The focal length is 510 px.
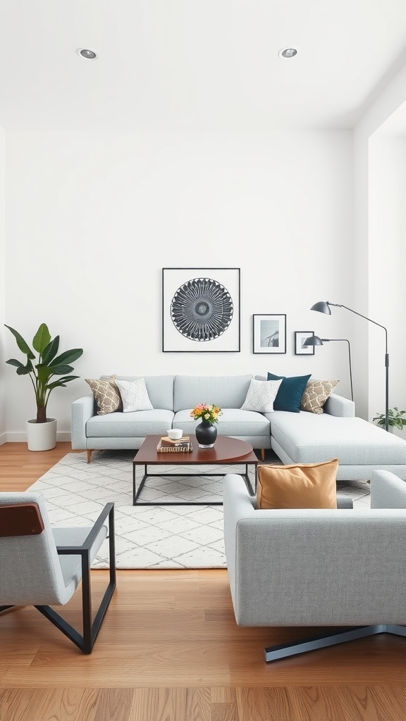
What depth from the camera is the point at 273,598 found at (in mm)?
1791

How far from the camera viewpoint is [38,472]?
4.59m

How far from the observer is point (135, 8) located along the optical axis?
3.62m

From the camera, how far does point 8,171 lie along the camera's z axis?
588 centimetres

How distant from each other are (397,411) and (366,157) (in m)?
2.74

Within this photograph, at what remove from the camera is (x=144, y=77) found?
4.57 meters

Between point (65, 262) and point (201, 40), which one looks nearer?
point (201, 40)

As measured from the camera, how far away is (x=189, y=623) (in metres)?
2.18

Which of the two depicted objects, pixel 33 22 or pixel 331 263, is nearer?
pixel 33 22

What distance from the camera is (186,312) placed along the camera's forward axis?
5.95m

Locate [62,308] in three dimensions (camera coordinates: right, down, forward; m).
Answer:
(-1.63, -0.61, 5.95)

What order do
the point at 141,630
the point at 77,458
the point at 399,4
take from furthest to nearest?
1. the point at 77,458
2. the point at 399,4
3. the point at 141,630

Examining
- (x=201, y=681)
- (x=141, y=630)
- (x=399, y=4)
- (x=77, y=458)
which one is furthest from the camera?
(x=77, y=458)

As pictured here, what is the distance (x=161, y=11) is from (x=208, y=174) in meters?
2.33

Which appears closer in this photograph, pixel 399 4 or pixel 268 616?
pixel 268 616

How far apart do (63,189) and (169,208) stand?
124 centimetres

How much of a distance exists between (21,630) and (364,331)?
456 centimetres

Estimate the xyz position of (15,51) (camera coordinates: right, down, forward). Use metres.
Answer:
(-1.52, -2.51, 4.16)

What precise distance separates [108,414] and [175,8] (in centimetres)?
347

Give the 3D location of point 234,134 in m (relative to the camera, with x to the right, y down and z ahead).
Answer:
(0.36, -2.59, 5.88)

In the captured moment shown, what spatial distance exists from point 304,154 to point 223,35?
225 centimetres

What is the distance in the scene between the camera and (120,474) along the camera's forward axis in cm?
450

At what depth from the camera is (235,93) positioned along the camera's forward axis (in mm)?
4891
